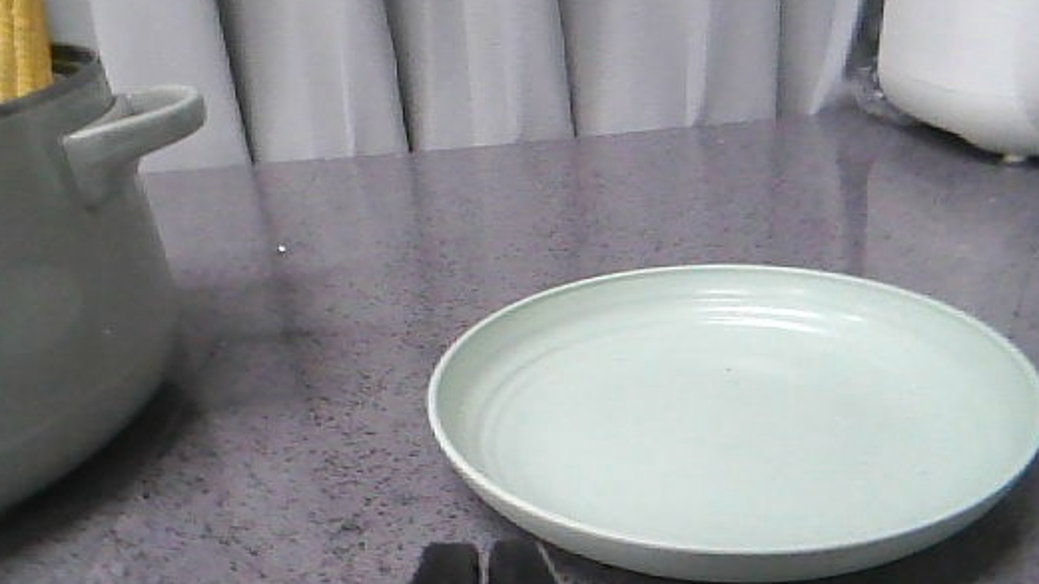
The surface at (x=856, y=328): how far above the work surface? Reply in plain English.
It's 1.8 cm up.
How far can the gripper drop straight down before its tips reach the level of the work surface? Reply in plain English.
I'd estimate 11.0 cm.
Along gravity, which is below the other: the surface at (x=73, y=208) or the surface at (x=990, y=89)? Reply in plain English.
The surface at (x=990, y=89) is lower.
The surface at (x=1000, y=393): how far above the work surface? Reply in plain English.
Its height is 2.4 cm.
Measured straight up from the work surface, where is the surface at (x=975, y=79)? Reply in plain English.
It's 5.1 cm up.
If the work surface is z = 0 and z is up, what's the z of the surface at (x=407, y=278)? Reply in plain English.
It's 0.0 cm up.
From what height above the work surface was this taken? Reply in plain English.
The camera is at 19.1 cm.
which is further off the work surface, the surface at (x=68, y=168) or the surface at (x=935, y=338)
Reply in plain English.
The surface at (x=68, y=168) is higher.
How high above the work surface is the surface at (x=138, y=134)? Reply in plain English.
Its height is 12.1 cm.
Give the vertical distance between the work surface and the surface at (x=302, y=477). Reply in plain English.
It's 0.0 cm up.
